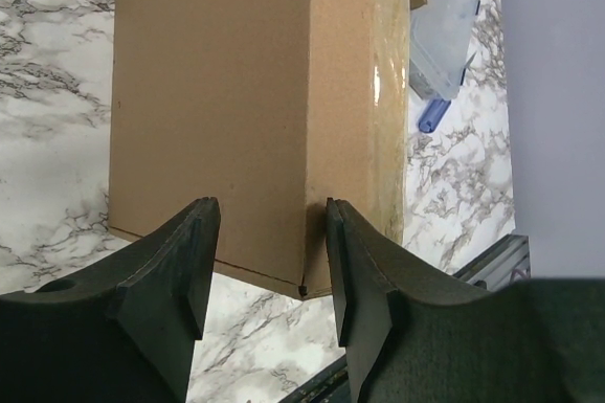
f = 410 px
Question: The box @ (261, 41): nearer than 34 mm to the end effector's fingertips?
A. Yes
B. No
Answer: B

